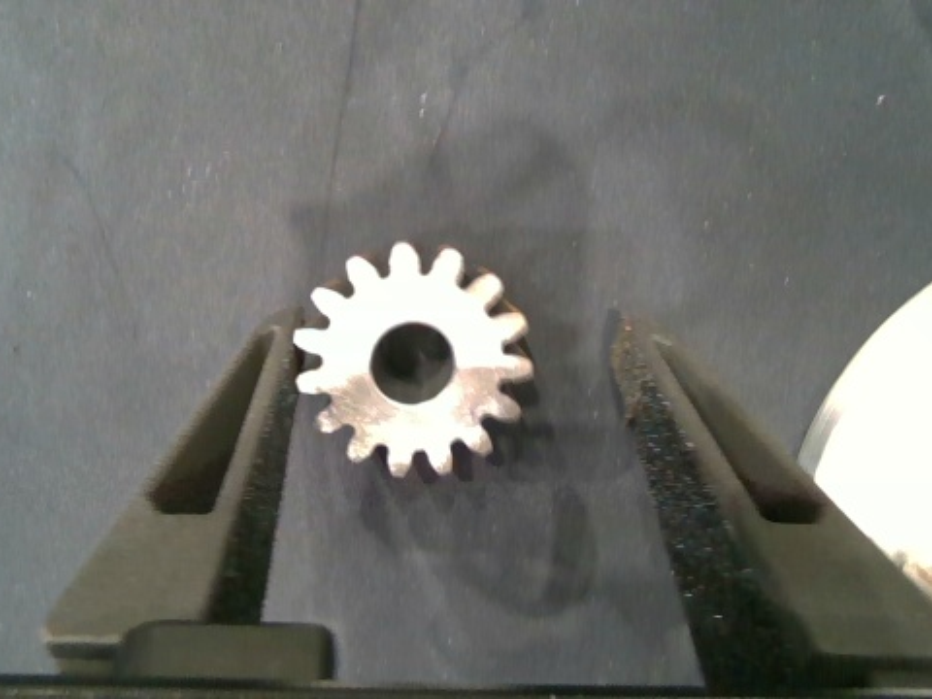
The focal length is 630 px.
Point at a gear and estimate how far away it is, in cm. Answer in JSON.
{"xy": [414, 369], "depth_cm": 13.5}
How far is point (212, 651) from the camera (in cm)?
6.2
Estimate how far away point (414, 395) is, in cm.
13.3
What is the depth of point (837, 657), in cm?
6.3
